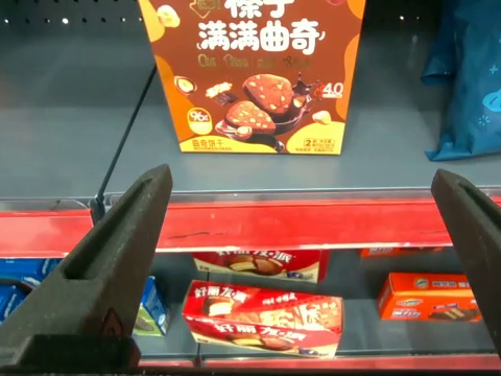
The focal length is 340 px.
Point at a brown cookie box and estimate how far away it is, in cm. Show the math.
Pixel: (260, 72)
Endpoints: (160, 77), (352, 77)
Size in pixels = 352 - 160 = 192 px
Physical size ≈ 13.2 cm
Depth = focal length · physical size / size in pixels = 340 · 13.2 / 192 = 23.4 cm
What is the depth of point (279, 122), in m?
0.261
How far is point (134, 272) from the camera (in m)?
0.089
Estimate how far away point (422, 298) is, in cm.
52.6
